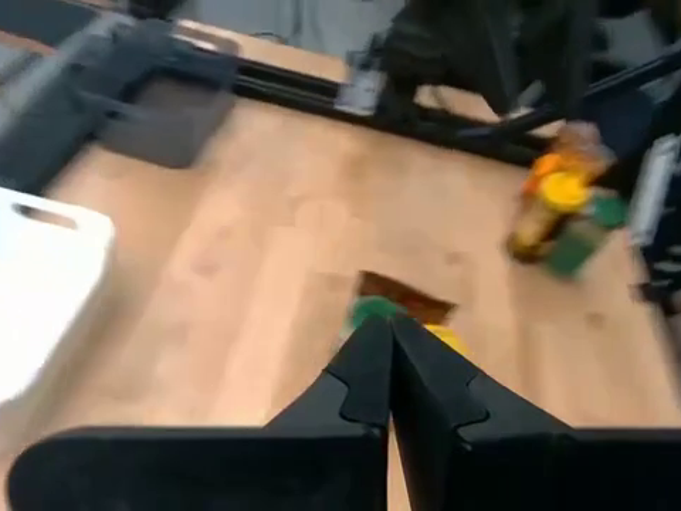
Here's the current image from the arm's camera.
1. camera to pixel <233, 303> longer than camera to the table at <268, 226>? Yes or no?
No.
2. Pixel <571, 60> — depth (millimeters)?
Approximately 211 millimeters.
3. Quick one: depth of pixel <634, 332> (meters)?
Approximately 0.529 meters.
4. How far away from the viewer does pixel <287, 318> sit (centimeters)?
Approximately 45.7 centimeters.
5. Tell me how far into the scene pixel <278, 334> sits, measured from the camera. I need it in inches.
Approximately 17.5 inches.
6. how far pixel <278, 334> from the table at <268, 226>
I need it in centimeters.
Approximately 14.2 centimeters.
